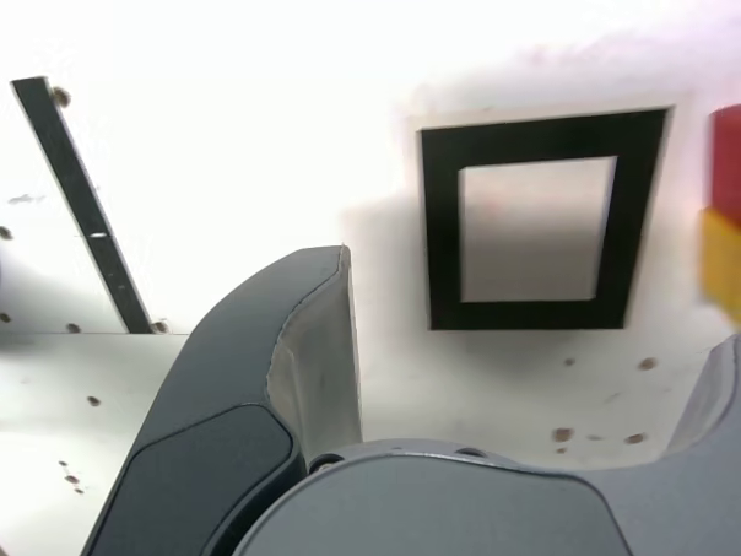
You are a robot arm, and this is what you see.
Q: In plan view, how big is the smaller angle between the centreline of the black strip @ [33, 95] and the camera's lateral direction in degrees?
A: 82°
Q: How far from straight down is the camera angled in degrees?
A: 31°
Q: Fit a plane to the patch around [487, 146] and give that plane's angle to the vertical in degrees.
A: 90°
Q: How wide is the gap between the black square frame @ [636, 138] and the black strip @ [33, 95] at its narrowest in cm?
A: 17.1 cm
